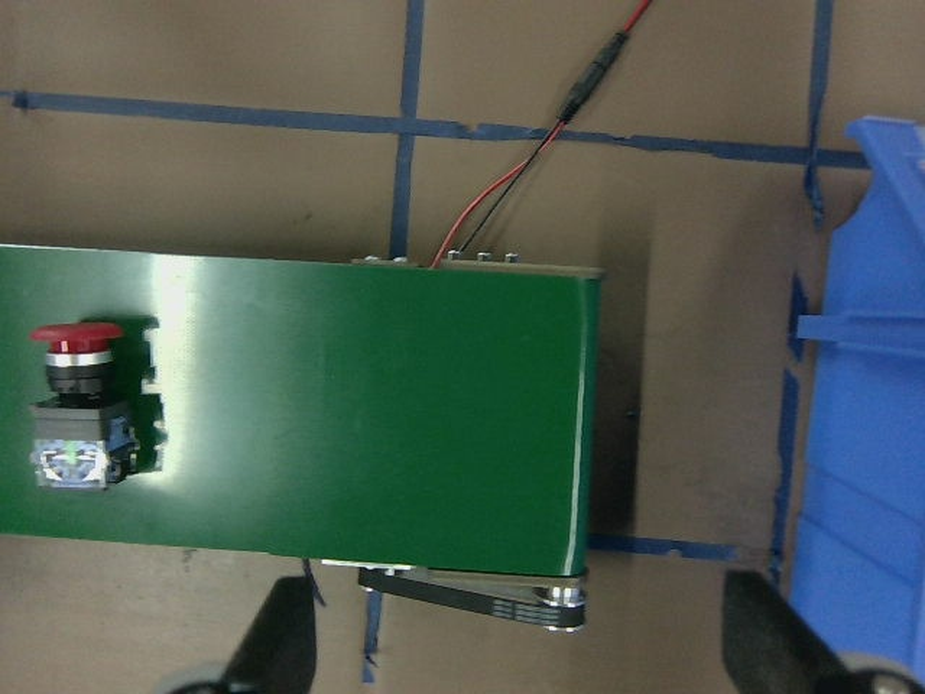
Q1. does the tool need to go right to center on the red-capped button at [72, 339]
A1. No.

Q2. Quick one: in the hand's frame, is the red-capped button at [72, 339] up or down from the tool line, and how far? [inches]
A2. 1.7 up

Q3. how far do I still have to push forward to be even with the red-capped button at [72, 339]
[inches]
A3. 6.8

